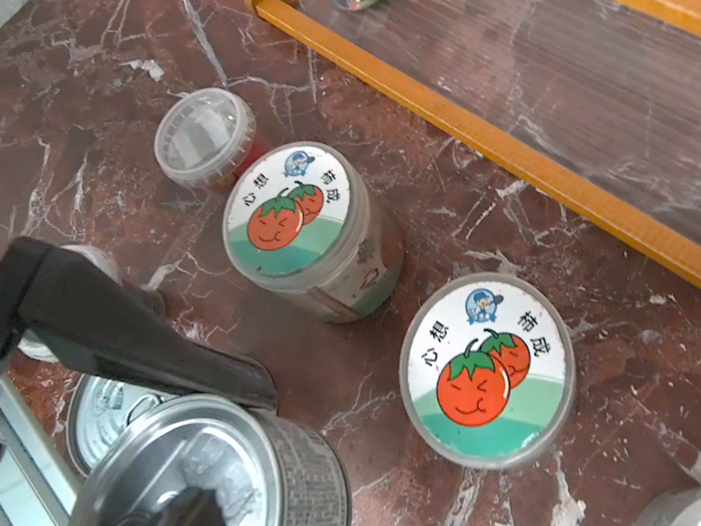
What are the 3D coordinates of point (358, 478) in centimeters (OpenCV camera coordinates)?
(0.9, 12.0, 35.0)

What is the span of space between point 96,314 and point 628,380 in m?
0.267

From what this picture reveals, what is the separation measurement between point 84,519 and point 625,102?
1.186 ft

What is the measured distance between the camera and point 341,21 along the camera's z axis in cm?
47.7

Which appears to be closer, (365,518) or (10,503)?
(365,518)

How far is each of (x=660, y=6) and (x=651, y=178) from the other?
158 millimetres

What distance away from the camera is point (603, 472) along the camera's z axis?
0.292 metres

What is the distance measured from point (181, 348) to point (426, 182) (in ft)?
0.791

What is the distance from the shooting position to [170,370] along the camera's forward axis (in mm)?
195

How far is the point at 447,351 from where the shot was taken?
0.861ft

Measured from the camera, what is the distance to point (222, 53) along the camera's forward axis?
0.523 m

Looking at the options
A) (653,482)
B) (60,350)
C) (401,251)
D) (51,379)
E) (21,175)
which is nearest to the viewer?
(60,350)

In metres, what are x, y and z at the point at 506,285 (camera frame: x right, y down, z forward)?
(0.077, 0.011, 0.259)

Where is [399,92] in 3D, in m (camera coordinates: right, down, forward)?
(0.038, -0.120, 0.400)

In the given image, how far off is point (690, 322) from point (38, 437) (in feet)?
1.464

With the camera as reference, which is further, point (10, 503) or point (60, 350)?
point (10, 503)

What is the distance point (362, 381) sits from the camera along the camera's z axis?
36.8cm

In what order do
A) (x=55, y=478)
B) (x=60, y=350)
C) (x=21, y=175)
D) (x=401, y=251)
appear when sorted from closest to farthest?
(x=60, y=350) < (x=401, y=251) < (x=55, y=478) < (x=21, y=175)

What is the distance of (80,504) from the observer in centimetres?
21.5

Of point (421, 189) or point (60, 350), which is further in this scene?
point (421, 189)

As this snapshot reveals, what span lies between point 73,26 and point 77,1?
0.115 ft

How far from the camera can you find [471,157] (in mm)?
387

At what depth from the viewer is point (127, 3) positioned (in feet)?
1.969
